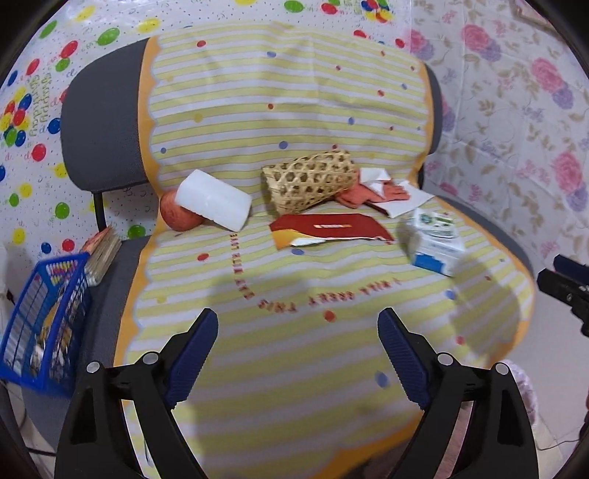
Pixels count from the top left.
* **larger camera distance pixel <324, 251> or the yellow striped cloth at pixel <295, 350>:** pixel <324, 251>
* **spatial distance the apple at pixel <179, 217> to the yellow striped cloth at pixel <295, 350> (inches):** 10.0
* **the apple at pixel <179, 217> z distance from camera (inches):** 11.9
* **sensor-to-pixel <293, 177> distance (inches):** 11.9
* **pixel <366, 398> observed depth (inches):** 5.4
* **farther from viewpoint pixel <274, 91> vs pixel <151, 228>:** pixel <151, 228>
* **z offset pixel <470, 276> from pixel <299, 359> (inches):** 3.2
